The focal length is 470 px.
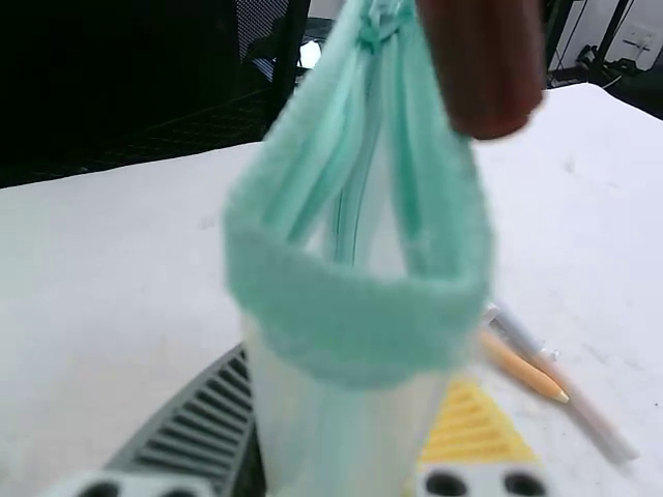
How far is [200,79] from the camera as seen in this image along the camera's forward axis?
585mm

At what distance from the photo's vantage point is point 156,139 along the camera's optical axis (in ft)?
1.913

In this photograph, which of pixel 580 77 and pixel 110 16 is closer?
pixel 110 16

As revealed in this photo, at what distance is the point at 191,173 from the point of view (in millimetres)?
438

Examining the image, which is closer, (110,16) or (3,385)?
(3,385)

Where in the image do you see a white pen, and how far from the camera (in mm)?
[585, 405], 278 mm

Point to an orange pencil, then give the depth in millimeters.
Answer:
[522, 368], 292 millimeters

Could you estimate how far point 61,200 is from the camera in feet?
1.292

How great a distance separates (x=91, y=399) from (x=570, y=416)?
0.276m

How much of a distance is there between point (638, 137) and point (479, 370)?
1.444 feet

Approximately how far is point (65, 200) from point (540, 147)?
484mm

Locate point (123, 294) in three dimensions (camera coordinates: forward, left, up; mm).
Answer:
(326, 144, -31)

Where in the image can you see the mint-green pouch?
(356,301)

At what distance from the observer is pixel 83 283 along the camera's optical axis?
1.083ft

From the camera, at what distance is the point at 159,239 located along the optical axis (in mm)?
370

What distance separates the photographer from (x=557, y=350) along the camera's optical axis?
31.3cm

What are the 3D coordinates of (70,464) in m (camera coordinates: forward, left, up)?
(0.237, 0.132, -0.109)

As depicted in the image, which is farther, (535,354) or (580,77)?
(580,77)

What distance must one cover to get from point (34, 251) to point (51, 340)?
91mm

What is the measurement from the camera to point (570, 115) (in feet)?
1.976
